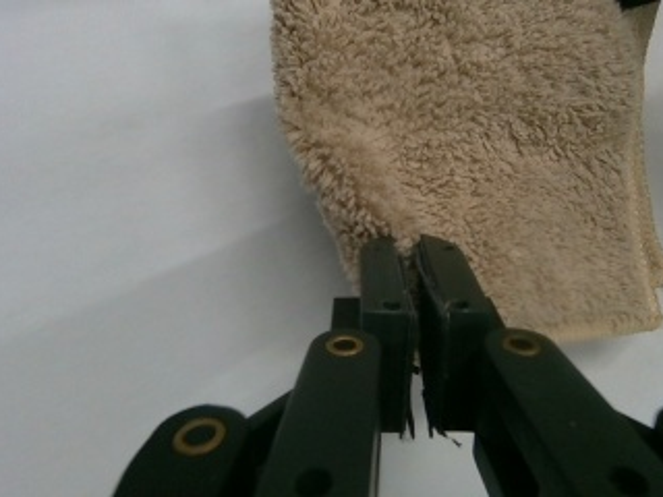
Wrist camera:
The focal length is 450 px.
Which is further off, the point at (291, 253) or the point at (344, 446)?
The point at (291, 253).
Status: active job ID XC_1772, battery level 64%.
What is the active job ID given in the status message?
The active job ID is XC_1772.
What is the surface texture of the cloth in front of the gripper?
The cloth has a fluffy, shaggy pile.
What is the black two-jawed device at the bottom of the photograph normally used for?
It is normally used for grasping and holding objects.
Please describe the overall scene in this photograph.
A black gripper with two jaws extends from the bottom of the view toward a fluffy tan cloth. The cloth lies on a plain white surface, with soft shadows visible to its left. A small part of another dark object appears at the top right corner.
